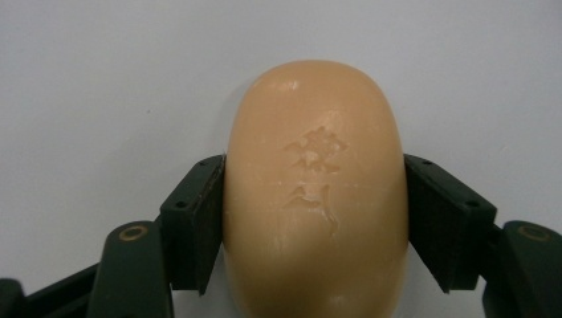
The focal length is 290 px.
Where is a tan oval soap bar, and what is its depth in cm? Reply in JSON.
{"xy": [314, 221], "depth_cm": 7.1}
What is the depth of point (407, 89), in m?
0.119
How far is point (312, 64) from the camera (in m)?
0.090
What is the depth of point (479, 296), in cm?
8.7
